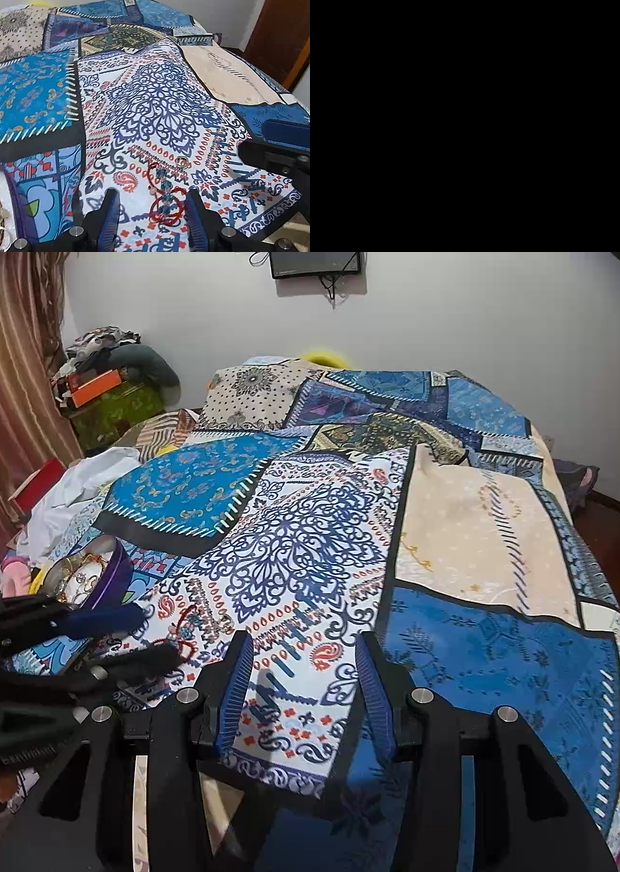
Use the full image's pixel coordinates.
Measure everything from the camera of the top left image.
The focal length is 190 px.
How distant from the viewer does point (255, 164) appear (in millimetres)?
115

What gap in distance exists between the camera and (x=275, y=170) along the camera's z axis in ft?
0.331

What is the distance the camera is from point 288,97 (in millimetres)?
308

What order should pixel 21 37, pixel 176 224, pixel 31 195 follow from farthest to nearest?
pixel 21 37 → pixel 31 195 → pixel 176 224

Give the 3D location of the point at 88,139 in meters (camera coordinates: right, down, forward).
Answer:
(-0.066, 0.013, 0.184)

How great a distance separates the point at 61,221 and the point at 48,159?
0.223 ft

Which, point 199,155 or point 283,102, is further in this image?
point 283,102

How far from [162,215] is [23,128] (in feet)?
0.614

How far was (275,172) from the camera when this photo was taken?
0.101m

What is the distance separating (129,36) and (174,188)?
1.336 feet

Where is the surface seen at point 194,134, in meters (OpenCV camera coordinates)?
(0.035, 0.007, 0.167)

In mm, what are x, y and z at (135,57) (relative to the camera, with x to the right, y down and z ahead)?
(-30, -108, 290)

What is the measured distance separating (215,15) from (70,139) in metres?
1.945

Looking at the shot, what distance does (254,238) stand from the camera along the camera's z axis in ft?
0.306

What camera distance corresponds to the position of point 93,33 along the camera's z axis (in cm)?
42.1

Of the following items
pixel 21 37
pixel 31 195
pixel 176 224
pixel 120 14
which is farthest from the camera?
pixel 120 14

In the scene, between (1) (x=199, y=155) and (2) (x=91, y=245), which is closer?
(2) (x=91, y=245)

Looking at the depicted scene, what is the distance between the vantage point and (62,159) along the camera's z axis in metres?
0.172

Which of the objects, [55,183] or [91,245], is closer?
[91,245]

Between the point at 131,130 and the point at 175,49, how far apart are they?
18.7 cm

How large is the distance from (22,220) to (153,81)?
0.177 m

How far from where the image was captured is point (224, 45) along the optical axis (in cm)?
198.7

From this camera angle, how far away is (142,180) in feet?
0.430
